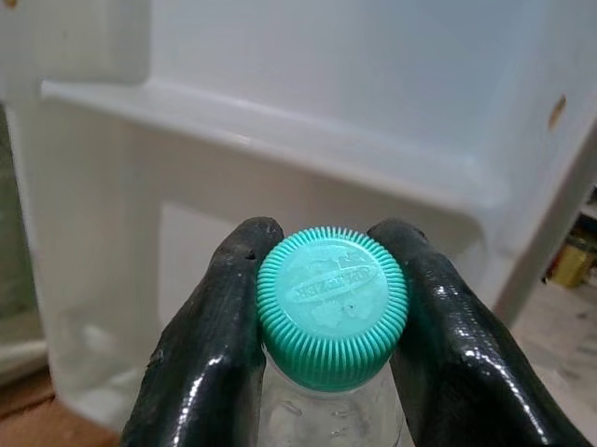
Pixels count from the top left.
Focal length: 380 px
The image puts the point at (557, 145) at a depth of 17.5cm.
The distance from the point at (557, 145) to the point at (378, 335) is 16.1cm.
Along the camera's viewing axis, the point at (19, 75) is 25.6cm out.
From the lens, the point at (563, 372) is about 102.9cm away.
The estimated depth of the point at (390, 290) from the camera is 7.4cm.
